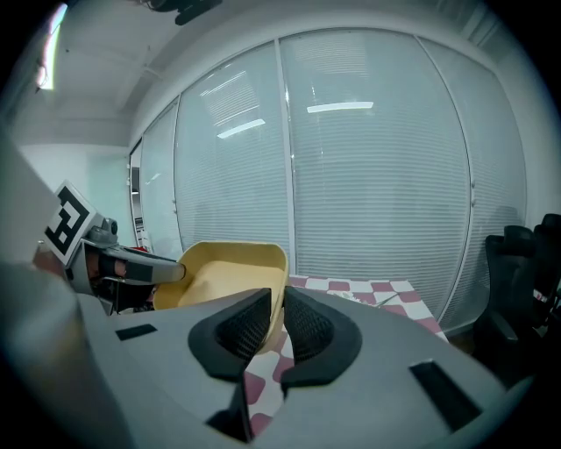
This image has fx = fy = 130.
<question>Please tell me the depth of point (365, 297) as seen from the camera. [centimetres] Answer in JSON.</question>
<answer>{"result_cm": 36.6}</answer>
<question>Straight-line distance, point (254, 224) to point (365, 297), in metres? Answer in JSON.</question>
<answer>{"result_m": 0.648}</answer>
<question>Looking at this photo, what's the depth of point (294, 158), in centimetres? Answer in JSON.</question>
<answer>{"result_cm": 64.1}</answer>
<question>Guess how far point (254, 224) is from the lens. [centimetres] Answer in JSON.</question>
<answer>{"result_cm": 78.0}</answer>
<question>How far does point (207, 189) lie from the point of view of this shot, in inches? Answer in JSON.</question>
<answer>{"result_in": 34.2}</answer>
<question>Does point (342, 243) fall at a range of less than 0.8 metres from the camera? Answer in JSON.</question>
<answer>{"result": true}</answer>
